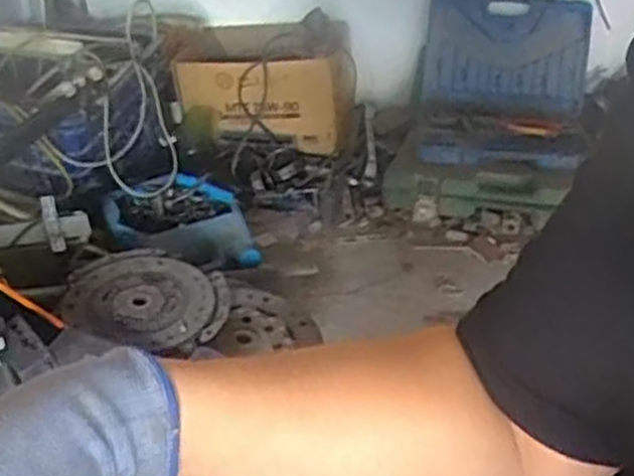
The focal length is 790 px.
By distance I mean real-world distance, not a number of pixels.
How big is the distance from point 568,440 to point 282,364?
13.2 centimetres

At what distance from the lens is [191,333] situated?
3.443 ft

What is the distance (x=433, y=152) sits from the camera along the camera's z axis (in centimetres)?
164.2

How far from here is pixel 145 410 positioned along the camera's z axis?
28.6 cm

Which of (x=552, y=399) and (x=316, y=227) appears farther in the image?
(x=316, y=227)

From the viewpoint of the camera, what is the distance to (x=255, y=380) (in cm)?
31.7

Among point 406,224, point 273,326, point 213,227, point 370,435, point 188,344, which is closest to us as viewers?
point 370,435

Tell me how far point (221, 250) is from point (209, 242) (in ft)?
0.09

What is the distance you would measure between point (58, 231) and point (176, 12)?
816 millimetres

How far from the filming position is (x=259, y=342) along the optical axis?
1.14m

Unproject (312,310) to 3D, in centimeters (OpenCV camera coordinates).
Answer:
(-0.7, 11.9, 129.4)

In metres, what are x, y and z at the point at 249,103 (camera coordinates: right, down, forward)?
(-0.148, -0.294, 1.712)

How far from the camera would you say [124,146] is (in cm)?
157.7

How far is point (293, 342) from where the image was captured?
1151 millimetres

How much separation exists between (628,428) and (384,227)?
1.24 m

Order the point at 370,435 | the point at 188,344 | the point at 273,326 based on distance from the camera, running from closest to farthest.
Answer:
the point at 370,435 → the point at 188,344 → the point at 273,326

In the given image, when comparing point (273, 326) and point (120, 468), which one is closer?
point (120, 468)

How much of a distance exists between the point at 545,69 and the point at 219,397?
5.399ft

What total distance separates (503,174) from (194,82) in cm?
70.3

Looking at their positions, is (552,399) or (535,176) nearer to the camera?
(552,399)

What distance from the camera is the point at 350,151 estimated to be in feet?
5.79

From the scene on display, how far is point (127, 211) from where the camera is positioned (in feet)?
4.51

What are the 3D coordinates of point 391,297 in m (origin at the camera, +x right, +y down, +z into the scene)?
(0.133, 0.105, 1.395)
